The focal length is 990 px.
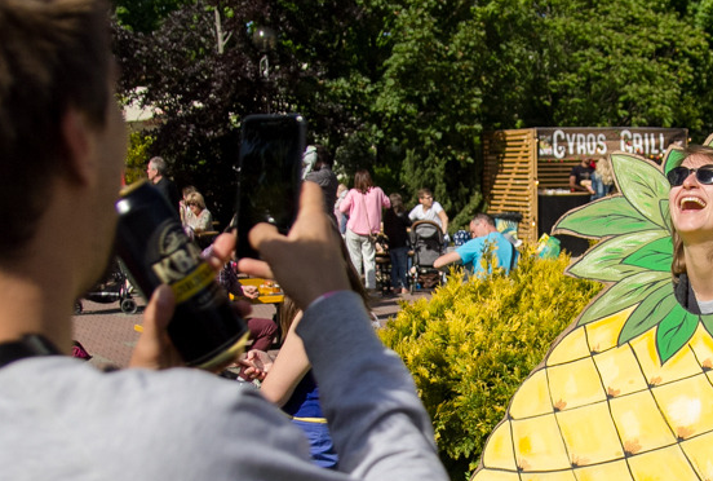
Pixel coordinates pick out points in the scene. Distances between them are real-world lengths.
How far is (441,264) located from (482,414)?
485cm

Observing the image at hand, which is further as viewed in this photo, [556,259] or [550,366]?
[556,259]

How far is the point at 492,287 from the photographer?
4715 mm

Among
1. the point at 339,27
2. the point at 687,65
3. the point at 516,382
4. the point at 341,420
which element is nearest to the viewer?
the point at 341,420

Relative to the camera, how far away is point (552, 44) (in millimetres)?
20019

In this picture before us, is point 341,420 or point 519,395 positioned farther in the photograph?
point 519,395

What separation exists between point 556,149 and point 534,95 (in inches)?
155

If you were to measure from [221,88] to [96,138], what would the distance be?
42.4 feet

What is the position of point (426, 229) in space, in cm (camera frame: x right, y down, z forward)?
(99, -14, 1373)

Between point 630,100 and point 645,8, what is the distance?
2142 millimetres

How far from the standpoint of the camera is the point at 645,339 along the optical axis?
2866mm

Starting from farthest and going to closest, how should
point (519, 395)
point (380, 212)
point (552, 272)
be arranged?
point (380, 212), point (552, 272), point (519, 395)

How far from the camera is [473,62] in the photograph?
59.6 feet

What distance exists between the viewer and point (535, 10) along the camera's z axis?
2093 cm

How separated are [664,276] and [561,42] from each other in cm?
1855

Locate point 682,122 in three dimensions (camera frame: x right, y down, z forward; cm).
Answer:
(762, -276, 2290)

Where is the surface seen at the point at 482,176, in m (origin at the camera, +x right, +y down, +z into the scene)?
(2.46, -1.23, 19.26)

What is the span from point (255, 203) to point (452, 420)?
295 cm

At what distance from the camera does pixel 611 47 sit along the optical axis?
20949 millimetres

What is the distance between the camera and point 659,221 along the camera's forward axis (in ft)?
10.0

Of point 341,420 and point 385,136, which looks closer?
point 341,420

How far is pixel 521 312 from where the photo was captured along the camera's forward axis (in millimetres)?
4408

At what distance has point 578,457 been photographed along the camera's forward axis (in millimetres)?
2782
